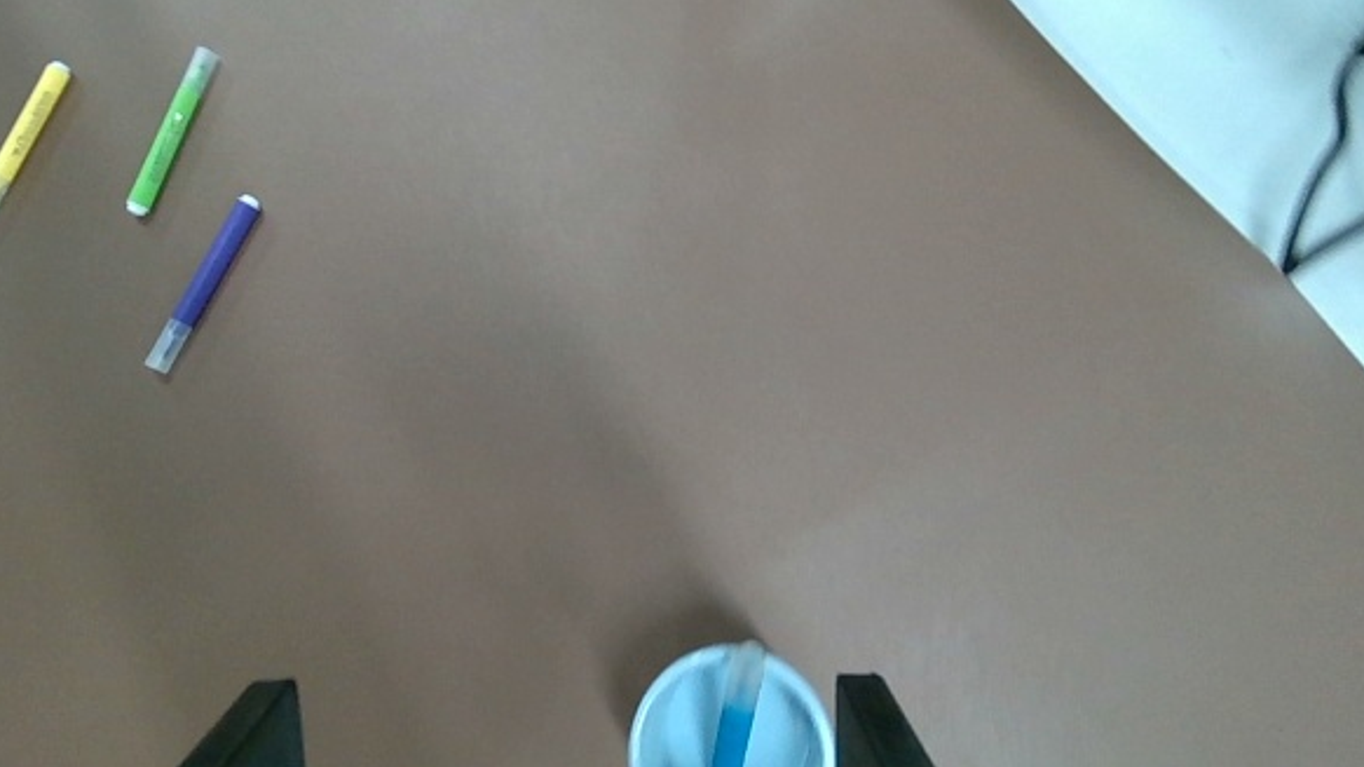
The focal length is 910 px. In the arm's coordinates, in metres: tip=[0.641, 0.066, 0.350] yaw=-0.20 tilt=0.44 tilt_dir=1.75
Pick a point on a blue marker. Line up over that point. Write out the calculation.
Blue marker: pixel (746, 667)
Where the gripper would land: (702, 653)
Gap right in the image ~ 0.020 m
Gap up in the image ~ -0.006 m
Image right, in the arm's axes = (cos(yaw), sin(yaw)) = (cos(-0.20), sin(-0.20)) = (0.980, -0.199)
Image up, in the arm's axes = (-sin(yaw), cos(yaw)) = (0.199, 0.980)
Move = gap right * image right + gap up * image up = 0.020 * (0.980, -0.199) + (-0.006) * (0.199, 0.980) = (0.018, -0.010) m
Target = tip + move = (0.641, 0.066) + (0.018, -0.010) = (0.659, 0.056) m
Distance to move = sqrt(0.018**2 + (-0.010)**2) = 0.021 m
Lined up before moving (within 0.02 m)? 0.021 >= 0.02, so no
